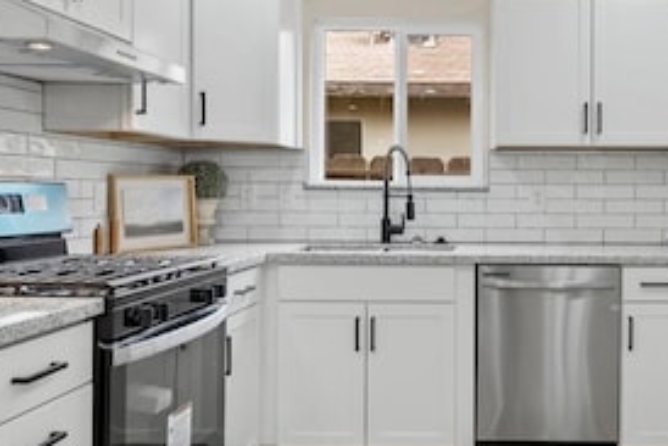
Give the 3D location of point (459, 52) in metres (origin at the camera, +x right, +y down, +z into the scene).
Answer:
(0.69, -0.93, 4.06)

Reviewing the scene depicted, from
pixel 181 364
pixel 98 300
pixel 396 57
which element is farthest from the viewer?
pixel 396 57

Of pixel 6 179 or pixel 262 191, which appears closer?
pixel 6 179

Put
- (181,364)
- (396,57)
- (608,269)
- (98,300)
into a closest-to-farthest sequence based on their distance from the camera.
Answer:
1. (98,300)
2. (181,364)
3. (608,269)
4. (396,57)

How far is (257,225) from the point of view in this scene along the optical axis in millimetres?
4240

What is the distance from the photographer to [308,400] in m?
3.51

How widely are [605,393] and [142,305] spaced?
2.04 metres

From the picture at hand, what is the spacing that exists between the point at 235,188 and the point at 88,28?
68.2 inches

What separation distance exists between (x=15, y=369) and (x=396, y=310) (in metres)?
1.86

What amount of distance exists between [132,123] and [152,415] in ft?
4.07

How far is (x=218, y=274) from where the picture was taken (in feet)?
9.41

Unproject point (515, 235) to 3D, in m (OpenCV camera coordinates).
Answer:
(0.97, 0.07, 3.97)

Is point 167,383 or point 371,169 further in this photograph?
point 371,169

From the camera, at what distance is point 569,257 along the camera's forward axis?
3256 mm

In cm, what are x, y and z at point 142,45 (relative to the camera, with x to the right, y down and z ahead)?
(-73, -71, 323)

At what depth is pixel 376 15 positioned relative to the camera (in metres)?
4.10

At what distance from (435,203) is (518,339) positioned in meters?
1.00

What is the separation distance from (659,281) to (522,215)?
3.08ft

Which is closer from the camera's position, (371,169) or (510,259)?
(510,259)

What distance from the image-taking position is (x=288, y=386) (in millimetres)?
3528

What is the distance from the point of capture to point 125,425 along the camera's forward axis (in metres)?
2.22

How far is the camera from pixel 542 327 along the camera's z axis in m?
3.30

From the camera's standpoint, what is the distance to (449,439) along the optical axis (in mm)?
3384
